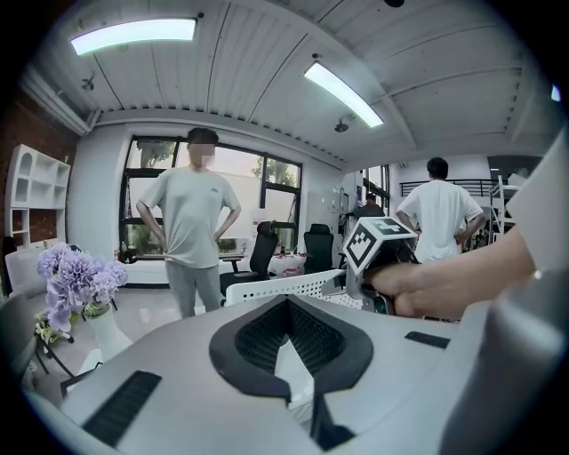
what depth is point 167,179 at
[meters] No need to be exact.
0.7 m
What's the extra depth of point 308,139 beyond point 383,276? [meters] No need to be exact.
2.4 m
Tell me: point 280,228 or point 398,187, which is nearer the camera?
Point 280,228
how far apart point 398,187 and point 167,179
[meters] No need to be exact.
8.4 m
Which of point 300,196 and point 265,149 is the camera farther from?
Point 300,196
